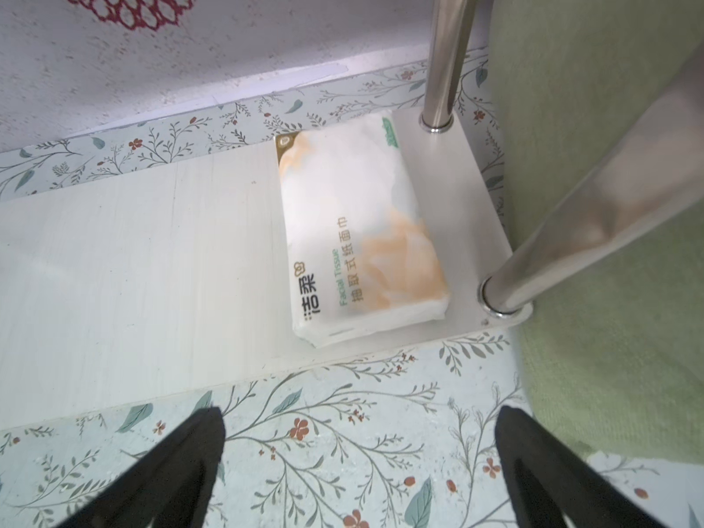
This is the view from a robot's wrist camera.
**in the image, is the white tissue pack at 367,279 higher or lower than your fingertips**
Higher

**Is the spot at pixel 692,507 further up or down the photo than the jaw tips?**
Down

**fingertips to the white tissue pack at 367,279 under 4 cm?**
No

